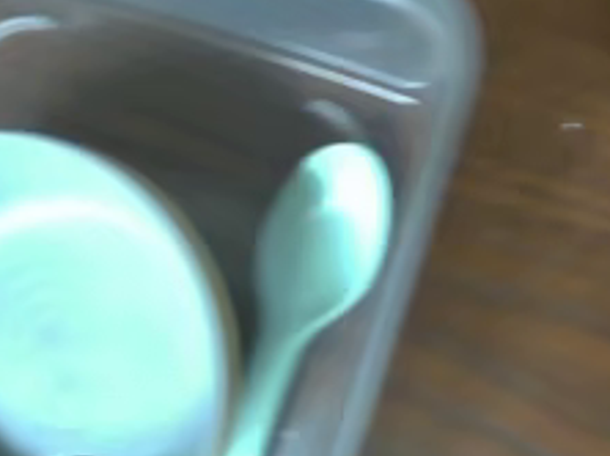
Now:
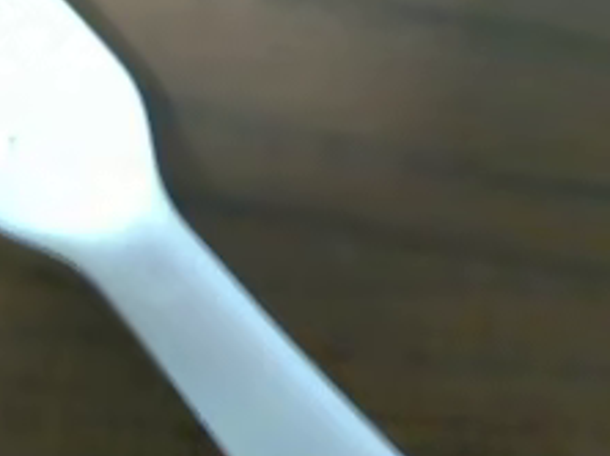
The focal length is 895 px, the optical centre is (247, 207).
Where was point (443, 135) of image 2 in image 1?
out of view
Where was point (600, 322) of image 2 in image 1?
out of view
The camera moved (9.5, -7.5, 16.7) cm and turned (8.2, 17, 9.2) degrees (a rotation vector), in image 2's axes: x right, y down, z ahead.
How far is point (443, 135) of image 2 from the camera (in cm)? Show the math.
Same point in image 1: out of view, so can't triangulate
Estimated depth ≈ 11.6 cm
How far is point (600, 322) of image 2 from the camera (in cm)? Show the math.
Same point in image 1: out of view, so can't triangulate
Estimated depth ≈ 11.3 cm
